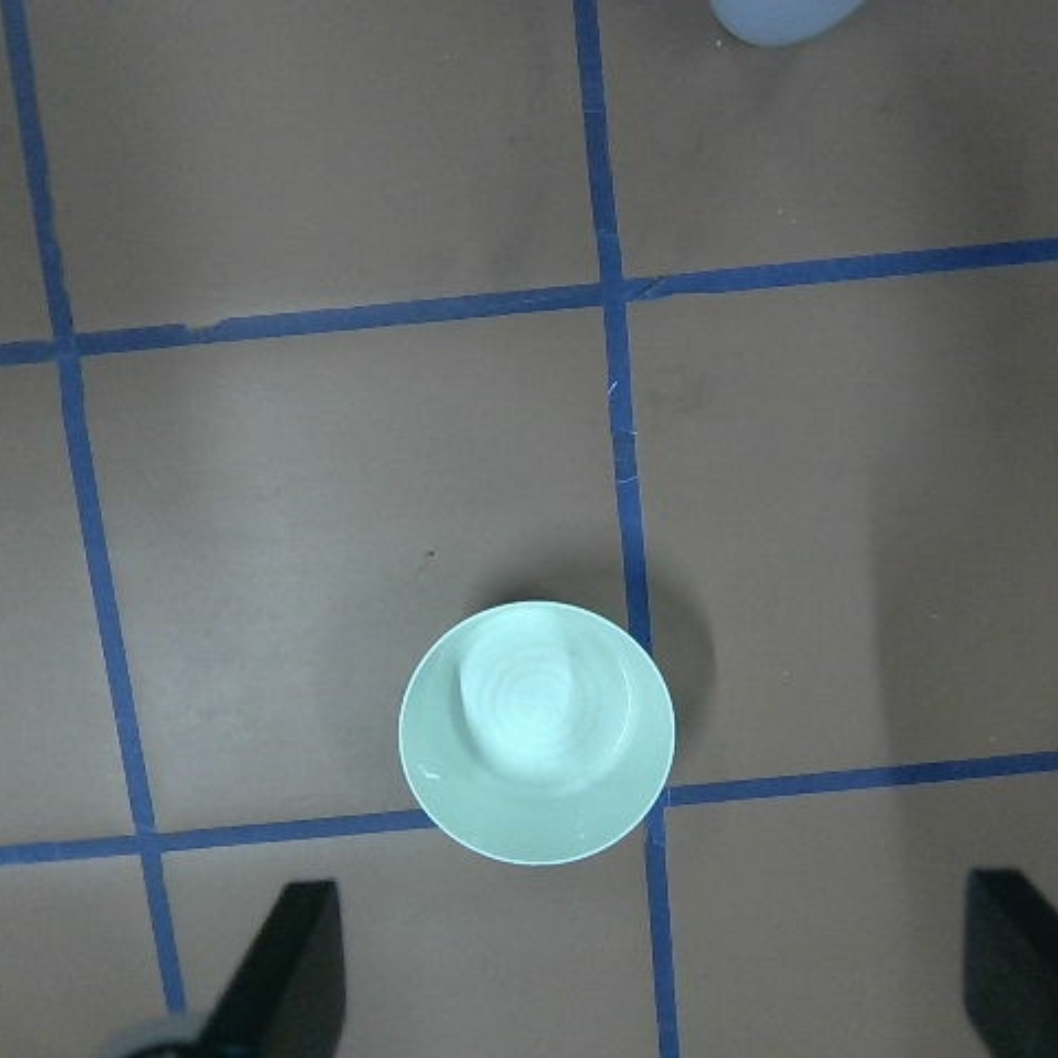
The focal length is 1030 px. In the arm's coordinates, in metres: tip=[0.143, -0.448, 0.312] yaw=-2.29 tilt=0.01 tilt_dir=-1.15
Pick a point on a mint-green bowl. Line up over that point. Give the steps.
Mint-green bowl: at (536, 730)
Going straight down, the gripper lands at: (596, 584)
Offset right in the image ~ -0.030 m
Offset up in the image ~ -0.069 m
Image right, in the arm's axes = (cos(yaw), sin(yaw)) = (cos(-2.29), sin(-2.29)) = (-0.659, -0.752)
Image up, in the arm's axes = (-sin(yaw), cos(yaw)) = (0.752, -0.659)
Move = offset right * image right + offset up * image up = -0.030 * (-0.659, -0.752) + (-0.069) * (0.752, -0.659) = (-0.032, 0.068) m
New position = tip + move = (0.143, -0.448) + (-0.032, 0.068) = (0.111, -0.380) m
Distance to move = sqrt((-0.032)**2 + 0.068**2) = 0.075 m
Lined up before moving (within 0.02 m)? 0.075 >= 0.02, so no
